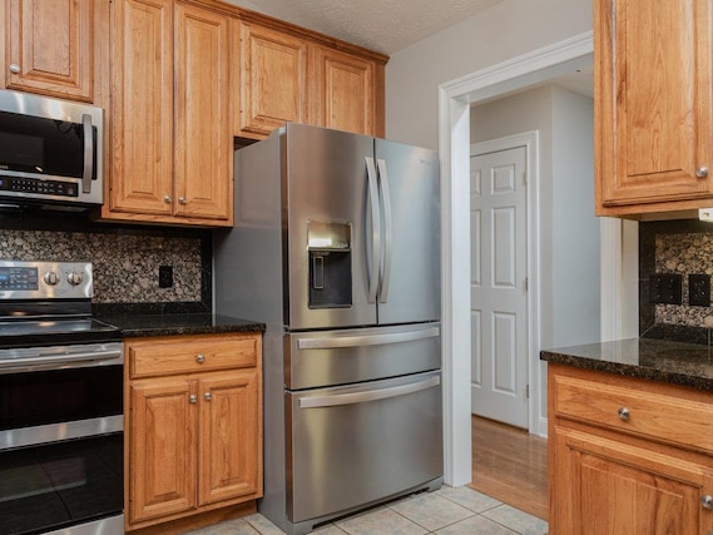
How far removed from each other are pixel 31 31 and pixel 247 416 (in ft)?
6.17

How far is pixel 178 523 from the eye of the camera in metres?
2.37

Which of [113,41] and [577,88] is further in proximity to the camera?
[577,88]

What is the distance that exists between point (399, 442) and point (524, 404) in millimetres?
1603

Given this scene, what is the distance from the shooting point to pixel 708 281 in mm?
1905

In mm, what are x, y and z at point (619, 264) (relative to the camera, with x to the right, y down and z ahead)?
(1052, -10, 2100)

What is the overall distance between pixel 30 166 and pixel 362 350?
1.61 meters

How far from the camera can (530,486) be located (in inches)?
112

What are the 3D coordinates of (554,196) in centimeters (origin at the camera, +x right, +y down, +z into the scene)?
(142, -51, 376)

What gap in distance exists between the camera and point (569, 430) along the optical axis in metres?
1.70

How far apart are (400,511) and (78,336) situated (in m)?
1.66

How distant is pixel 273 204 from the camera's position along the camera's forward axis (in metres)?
2.43

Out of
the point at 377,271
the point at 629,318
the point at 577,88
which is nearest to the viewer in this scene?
the point at 629,318

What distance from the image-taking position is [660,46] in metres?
1.71

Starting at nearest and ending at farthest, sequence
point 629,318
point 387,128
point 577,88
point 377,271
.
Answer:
point 629,318 < point 377,271 < point 387,128 < point 577,88

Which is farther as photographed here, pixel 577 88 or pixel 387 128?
pixel 577 88

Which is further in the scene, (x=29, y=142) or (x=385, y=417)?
(x=385, y=417)

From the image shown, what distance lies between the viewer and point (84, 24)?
232 centimetres

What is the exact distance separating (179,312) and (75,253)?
587 mm

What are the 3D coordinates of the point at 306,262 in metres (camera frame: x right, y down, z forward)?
(-0.22, -0.02, 2.37)

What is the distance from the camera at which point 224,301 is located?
2863 mm

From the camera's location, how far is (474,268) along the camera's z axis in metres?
4.27

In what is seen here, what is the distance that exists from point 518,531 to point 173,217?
84.6 inches
